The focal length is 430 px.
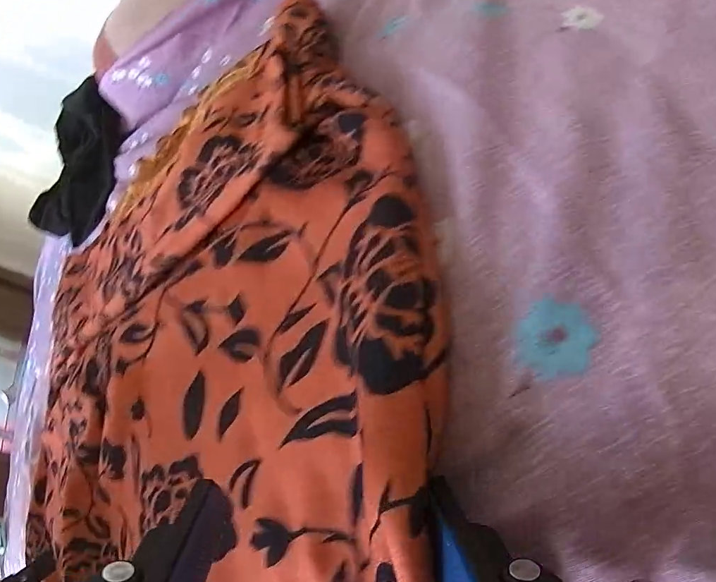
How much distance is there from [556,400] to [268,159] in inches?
7.38

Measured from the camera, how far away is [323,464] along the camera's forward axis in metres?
0.14

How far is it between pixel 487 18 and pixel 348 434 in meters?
0.21

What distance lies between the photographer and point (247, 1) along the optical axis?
507 mm

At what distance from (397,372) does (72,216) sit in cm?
73.0

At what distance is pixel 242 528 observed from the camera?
0.479 ft

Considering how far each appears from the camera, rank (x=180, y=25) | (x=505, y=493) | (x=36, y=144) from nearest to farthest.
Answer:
(x=505, y=493) < (x=180, y=25) < (x=36, y=144)

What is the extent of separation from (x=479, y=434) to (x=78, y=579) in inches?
10.29

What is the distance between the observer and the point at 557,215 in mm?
123

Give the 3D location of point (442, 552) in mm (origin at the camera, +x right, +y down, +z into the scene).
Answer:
(21, 60, 87)

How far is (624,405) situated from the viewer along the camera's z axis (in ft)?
0.29

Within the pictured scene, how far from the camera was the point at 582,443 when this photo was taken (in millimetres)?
91

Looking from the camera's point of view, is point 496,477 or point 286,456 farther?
point 286,456

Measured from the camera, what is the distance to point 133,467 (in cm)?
20.8

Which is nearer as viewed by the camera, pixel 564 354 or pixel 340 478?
pixel 564 354

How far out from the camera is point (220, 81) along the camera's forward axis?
388mm

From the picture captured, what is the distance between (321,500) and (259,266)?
0.11 meters

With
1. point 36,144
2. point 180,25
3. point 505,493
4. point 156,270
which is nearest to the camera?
point 505,493

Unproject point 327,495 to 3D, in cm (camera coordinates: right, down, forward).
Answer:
(-0.9, 6.6, 13.0)

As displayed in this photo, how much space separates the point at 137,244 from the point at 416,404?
0.30m

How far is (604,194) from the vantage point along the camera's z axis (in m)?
0.12

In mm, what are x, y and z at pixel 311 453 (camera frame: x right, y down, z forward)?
(-16, 56, 141)

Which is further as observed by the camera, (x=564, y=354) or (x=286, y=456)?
(x=286, y=456)
